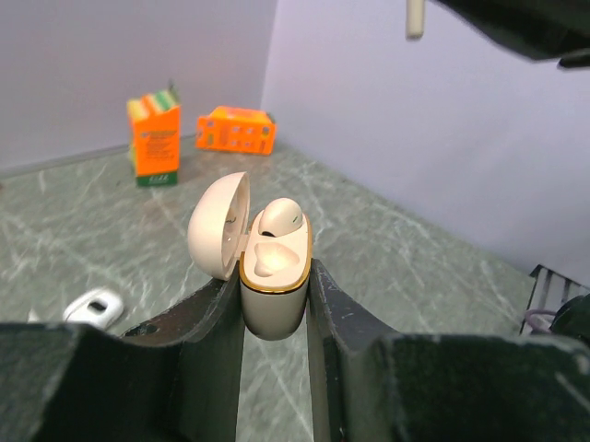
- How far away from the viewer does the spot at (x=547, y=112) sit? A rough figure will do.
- About 56 cm from the camera.
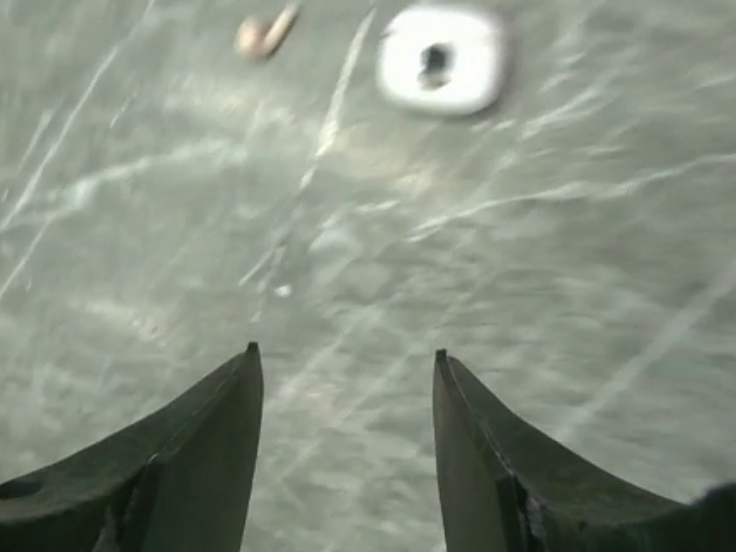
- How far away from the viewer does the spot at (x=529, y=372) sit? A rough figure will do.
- About 31 cm from the camera.
